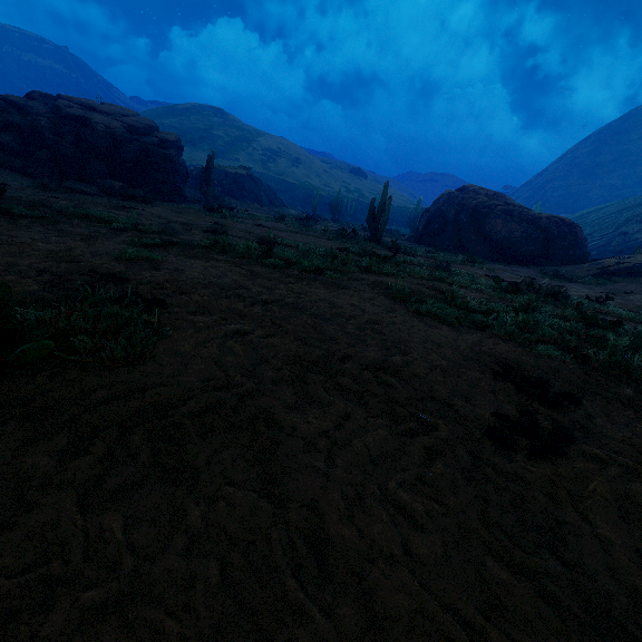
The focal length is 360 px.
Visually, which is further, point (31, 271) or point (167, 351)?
point (31, 271)

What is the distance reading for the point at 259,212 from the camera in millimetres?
28187

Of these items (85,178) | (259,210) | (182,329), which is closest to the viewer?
(182,329)

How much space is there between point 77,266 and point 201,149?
226ft

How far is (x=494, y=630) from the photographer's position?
1296 mm

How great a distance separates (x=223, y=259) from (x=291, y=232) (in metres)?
8.56

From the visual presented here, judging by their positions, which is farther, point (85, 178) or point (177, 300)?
point (85, 178)

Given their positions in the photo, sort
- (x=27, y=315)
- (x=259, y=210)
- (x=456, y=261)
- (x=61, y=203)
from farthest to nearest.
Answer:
(x=259, y=210)
(x=456, y=261)
(x=61, y=203)
(x=27, y=315)

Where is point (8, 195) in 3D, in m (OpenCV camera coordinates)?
(-8.83, -3.56, 10.06)

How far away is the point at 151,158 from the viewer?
1918 centimetres

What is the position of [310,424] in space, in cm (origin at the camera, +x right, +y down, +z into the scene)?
(-7, 65, 230)

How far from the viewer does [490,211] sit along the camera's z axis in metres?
22.7

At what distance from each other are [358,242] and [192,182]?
23.9 meters

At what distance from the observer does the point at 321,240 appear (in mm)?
14243

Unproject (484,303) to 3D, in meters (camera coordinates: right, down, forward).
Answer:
(3.36, -0.36, 7.27)

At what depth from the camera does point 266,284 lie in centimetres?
569

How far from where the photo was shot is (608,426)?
9.95 ft

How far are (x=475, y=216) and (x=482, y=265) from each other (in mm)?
8097

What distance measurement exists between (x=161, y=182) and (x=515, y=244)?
21.0 m

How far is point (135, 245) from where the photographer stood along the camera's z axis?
22.2 feet

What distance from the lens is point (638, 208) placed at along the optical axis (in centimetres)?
4460

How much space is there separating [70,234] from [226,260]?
2945 mm

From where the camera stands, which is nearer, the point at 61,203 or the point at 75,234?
the point at 75,234
